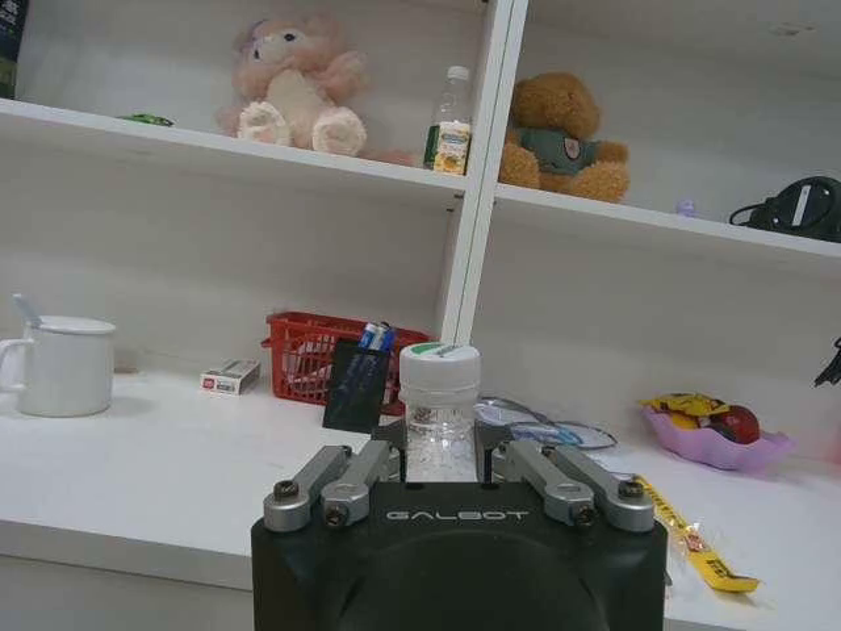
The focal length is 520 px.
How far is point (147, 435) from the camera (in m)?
0.535
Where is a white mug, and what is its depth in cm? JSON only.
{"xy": [59, 366], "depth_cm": 53.8}
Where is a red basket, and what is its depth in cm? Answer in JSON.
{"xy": [314, 355], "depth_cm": 74.4}
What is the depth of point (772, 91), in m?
0.891
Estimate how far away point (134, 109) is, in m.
0.881
